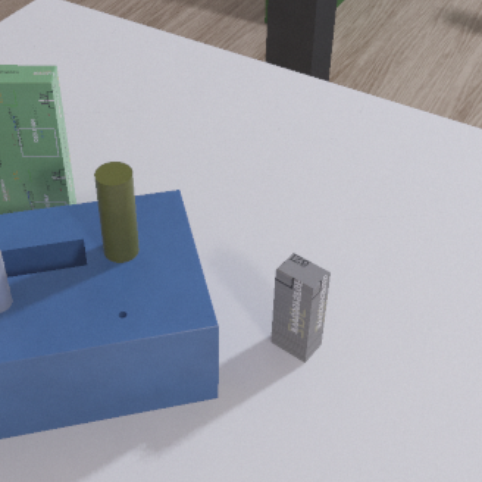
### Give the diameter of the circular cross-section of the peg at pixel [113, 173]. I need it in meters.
About 0.020 m.

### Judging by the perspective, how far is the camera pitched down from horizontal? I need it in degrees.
About 44°.

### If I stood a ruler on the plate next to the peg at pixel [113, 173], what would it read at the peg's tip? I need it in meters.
About 0.057 m.

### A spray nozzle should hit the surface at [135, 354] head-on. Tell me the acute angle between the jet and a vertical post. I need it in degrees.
About 90°.

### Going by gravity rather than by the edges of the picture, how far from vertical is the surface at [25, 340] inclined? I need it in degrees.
About 90°.

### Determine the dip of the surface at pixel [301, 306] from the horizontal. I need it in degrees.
About 90°.

